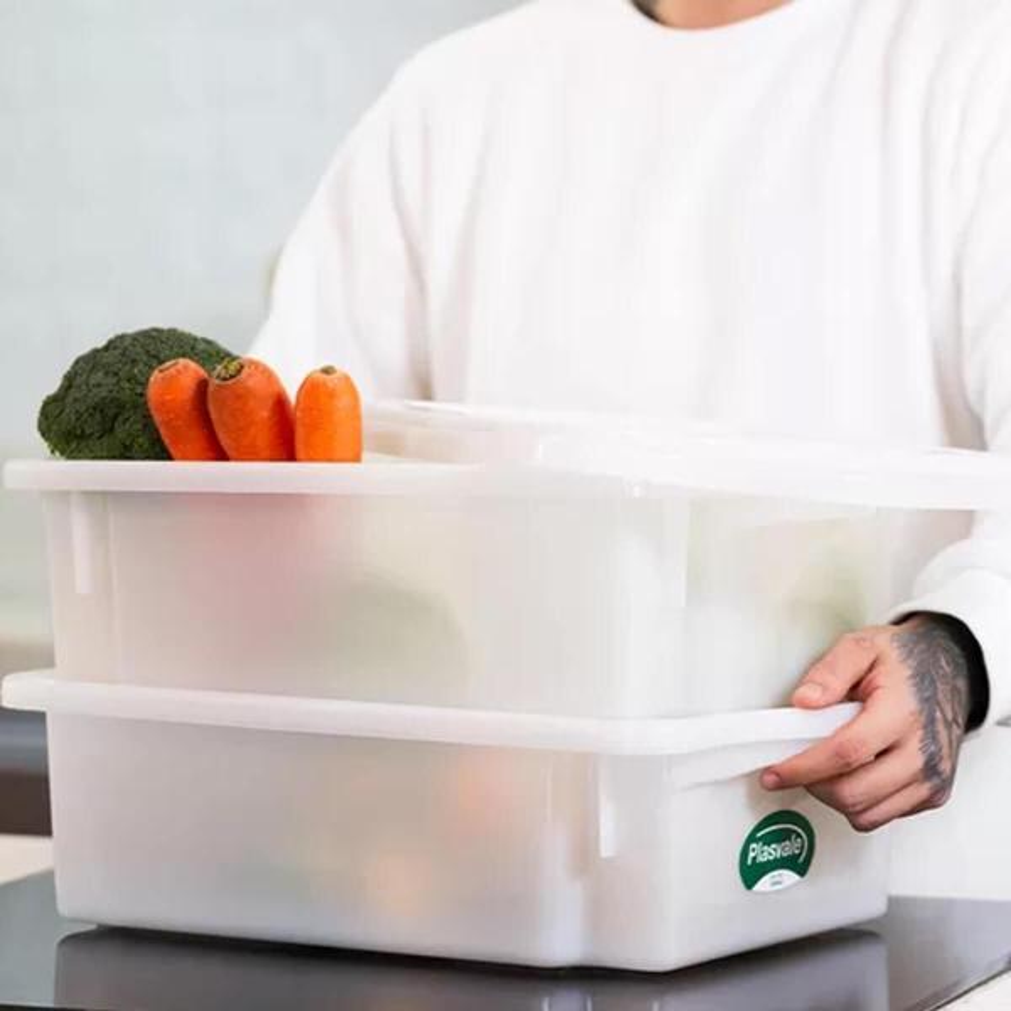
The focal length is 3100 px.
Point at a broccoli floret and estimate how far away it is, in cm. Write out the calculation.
Location: (117, 396)
Edge pixels: (51, 450), (192, 336)
Apparent size = √((192 − 51)² + (450 − 336)²) = 181 px
Real size ≈ 13.5 cm
Distance from the camera = focal length × real size ÷ apparent size = 3100 × 13.5 ÷ 181 = 231.2 cm
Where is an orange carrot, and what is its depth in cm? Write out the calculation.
Location: (182, 411)
Edge pixels: (167, 363), (199, 459)
Apparent size = √((199 − 167)² + (459 − 363)²) = 101 px
Real size ≈ 7.2 cm
Distance from the camera = focal length × real size ÷ apparent size = 3100 × 7.2 ÷ 101 = 221.0 cm
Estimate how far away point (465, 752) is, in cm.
217.1
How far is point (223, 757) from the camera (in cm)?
225.5
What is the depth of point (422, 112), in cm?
332.2
